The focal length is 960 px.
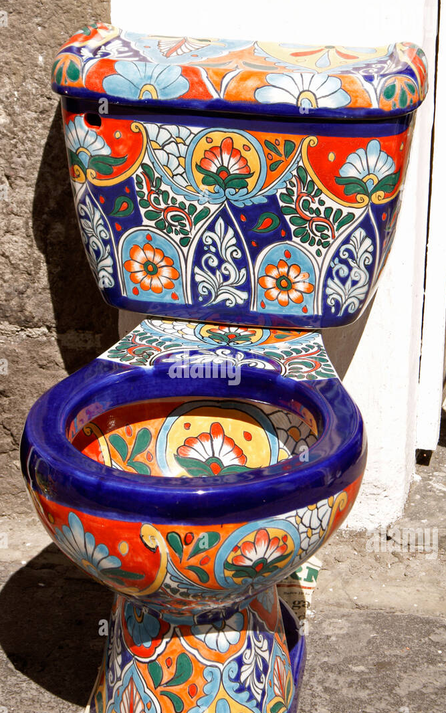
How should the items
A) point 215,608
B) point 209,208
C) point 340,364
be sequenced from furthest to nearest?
point 340,364 → point 209,208 → point 215,608

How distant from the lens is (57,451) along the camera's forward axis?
50.6 inches

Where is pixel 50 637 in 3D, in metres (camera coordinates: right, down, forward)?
(-0.32, 0.52, 1.76)

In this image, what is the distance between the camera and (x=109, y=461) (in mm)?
1576

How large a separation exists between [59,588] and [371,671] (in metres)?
0.64

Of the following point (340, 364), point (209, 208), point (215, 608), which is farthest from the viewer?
point (340, 364)

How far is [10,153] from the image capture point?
191 centimetres

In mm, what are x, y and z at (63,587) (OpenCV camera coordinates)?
(-323, 466, 1908)

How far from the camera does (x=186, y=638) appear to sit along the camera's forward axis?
142 centimetres

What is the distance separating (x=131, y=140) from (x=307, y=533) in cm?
73

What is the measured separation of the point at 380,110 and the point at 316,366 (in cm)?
41

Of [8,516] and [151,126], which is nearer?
[151,126]

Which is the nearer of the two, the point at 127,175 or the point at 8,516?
the point at 127,175

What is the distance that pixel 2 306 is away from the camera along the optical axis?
6.59ft

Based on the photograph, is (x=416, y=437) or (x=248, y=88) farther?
(x=416, y=437)

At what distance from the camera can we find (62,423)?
1.39 meters

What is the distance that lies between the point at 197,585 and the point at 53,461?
251 mm

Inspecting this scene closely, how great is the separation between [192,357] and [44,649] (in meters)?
0.62

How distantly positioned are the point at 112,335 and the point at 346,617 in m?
0.74

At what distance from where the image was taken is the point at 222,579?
124 centimetres

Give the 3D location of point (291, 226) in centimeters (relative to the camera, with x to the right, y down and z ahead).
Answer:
(11, -22, 161)

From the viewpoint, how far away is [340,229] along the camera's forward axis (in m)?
1.61

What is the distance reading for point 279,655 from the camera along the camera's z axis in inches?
60.9
